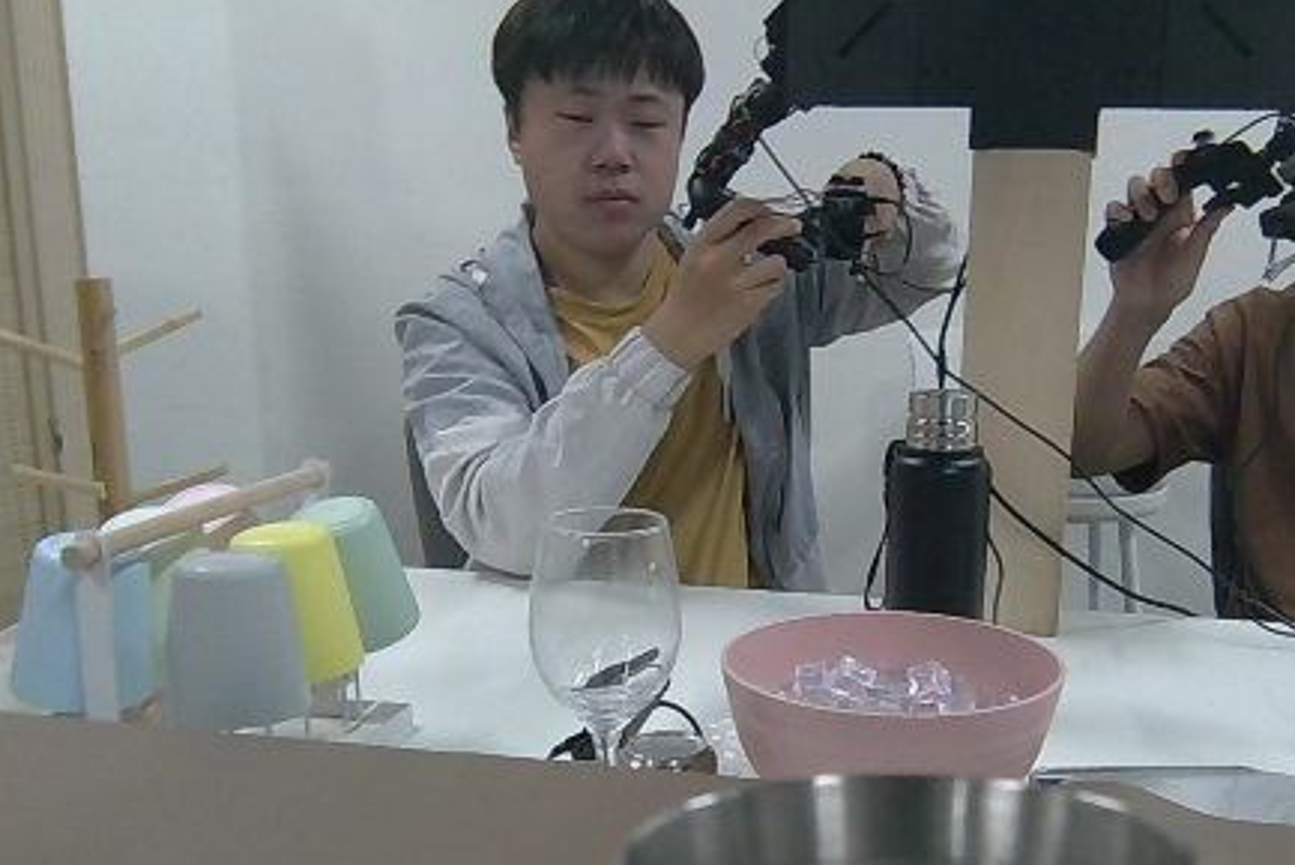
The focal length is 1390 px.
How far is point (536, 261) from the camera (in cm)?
140.8
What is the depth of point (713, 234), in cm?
117.0
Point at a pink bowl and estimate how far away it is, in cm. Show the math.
Location: (794, 737)
Endpoints: (728, 694), (1057, 694)
Size in the image = 1057 − 728 = 329 px
True size ≈ 17.4 cm
Distance from the camera = focal length × true size ÷ size in the image = 1390 × 17.4 ÷ 329 = 73.5 cm
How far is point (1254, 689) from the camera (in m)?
1.05
